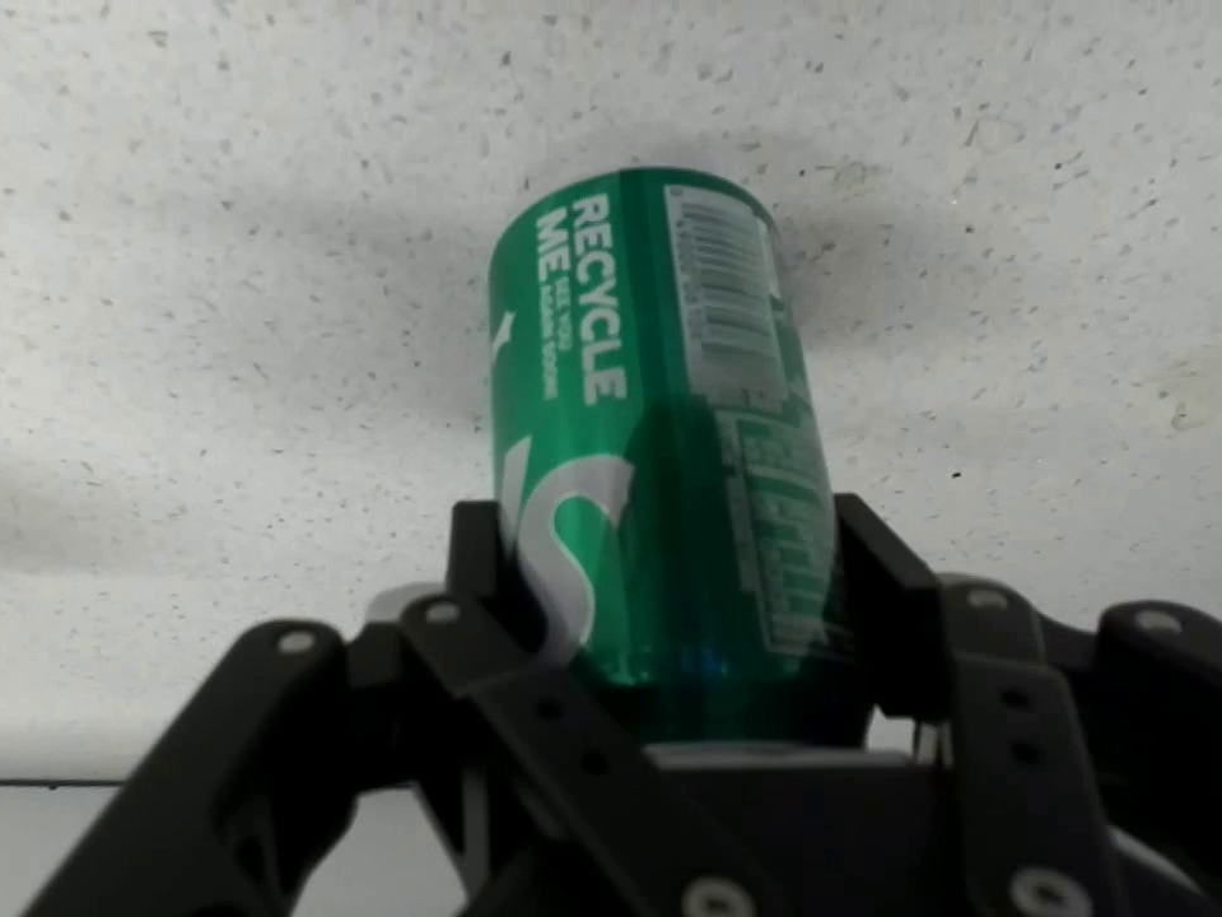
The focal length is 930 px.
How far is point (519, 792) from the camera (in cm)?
8.8
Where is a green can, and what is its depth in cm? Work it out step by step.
Position in the image: (663, 371)
Edge pixels: (493, 462), (821, 450)
Size in the image = sqrt((821 - 493)^2 + (462 - 450)^2) = 328 px
Actual size ≈ 5.3 cm
Depth = focal length * actual size / size in the image = 930 * 5.3 / 328 = 15.0 cm
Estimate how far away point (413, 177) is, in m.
0.198
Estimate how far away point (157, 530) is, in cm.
30.1
